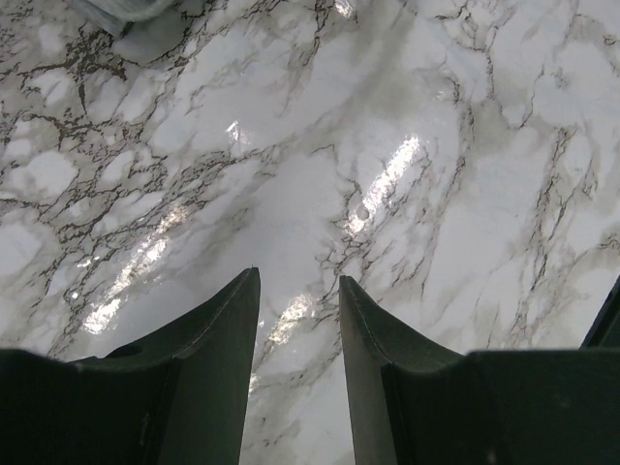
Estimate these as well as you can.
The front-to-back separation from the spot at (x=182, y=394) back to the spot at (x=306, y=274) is 16.7 centimetres.
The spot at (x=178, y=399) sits 6.3 centimetres from the camera.
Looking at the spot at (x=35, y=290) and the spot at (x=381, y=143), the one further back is the spot at (x=381, y=143).
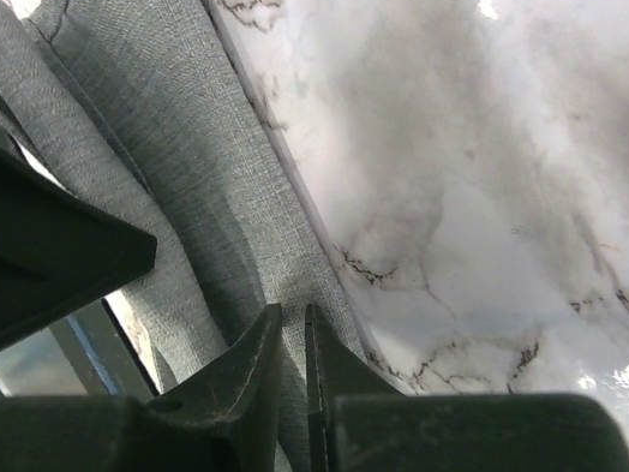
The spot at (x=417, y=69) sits 10.6 centimetres from the camera.
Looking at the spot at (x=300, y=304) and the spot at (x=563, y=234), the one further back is the spot at (x=300, y=304).
